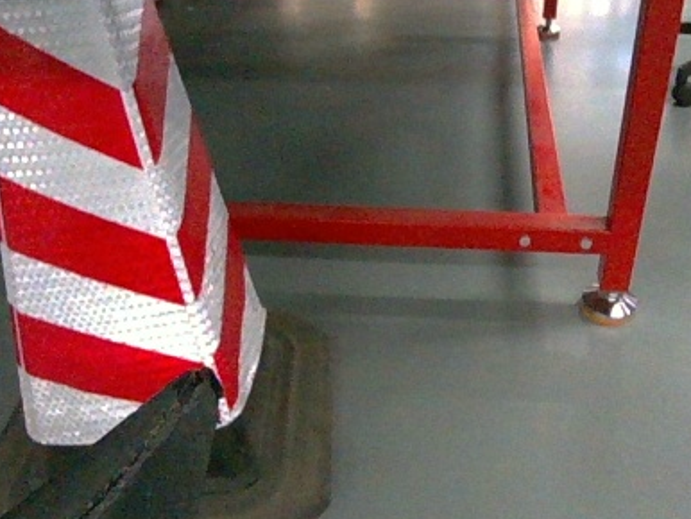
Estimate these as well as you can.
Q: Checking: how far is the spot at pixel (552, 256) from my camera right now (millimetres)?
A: 1123
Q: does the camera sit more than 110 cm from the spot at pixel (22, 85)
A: No
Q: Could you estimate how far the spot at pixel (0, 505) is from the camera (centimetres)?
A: 77.9
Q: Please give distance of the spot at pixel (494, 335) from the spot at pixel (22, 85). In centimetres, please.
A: 64.9
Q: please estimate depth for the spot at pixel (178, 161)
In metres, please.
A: 0.671
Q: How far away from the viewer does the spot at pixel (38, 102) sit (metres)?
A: 0.595
